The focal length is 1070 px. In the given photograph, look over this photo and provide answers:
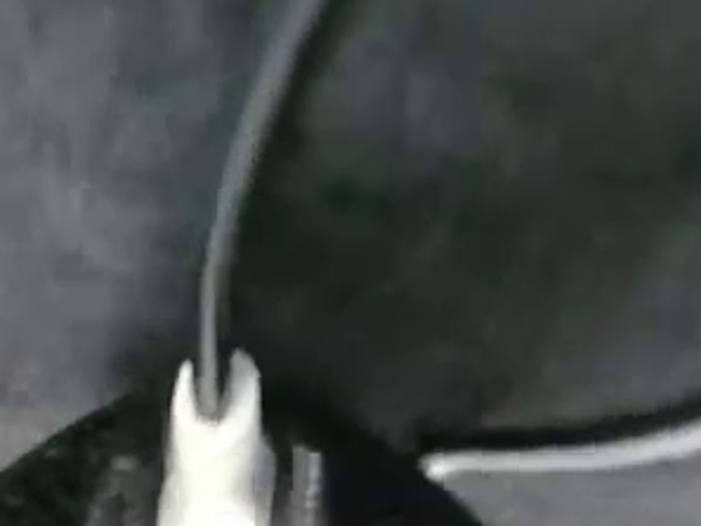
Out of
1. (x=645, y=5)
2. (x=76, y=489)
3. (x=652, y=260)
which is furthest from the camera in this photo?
(x=76, y=489)

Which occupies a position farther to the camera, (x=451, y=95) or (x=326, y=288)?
(x=326, y=288)

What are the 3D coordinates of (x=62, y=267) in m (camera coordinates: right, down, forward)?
(-0.025, 0.000, 0.093)

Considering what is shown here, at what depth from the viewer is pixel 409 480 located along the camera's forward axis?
0.370ft

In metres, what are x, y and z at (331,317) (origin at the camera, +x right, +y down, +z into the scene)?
(-0.002, 0.005, 0.097)

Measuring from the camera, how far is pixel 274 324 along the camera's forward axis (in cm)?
9.9

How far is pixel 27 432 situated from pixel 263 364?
44 millimetres

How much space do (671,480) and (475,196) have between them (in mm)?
65

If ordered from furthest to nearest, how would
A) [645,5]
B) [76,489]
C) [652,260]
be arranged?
[76,489], [652,260], [645,5]

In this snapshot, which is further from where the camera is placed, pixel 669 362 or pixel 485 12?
pixel 669 362

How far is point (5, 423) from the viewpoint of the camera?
13.2cm

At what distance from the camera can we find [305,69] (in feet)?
0.217

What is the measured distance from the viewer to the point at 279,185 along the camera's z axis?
0.256 feet

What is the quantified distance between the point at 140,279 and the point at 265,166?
0.023m

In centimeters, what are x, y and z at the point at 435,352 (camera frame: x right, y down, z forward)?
(0.8, 0.9, 10.3)

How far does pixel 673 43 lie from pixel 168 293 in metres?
0.050

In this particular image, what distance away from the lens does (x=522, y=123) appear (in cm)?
7.0

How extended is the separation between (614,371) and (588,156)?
3.6 centimetres

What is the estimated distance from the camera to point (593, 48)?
0.208 ft

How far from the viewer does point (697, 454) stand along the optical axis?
12.1 centimetres

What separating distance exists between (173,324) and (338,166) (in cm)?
3.2

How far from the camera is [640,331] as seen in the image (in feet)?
0.312
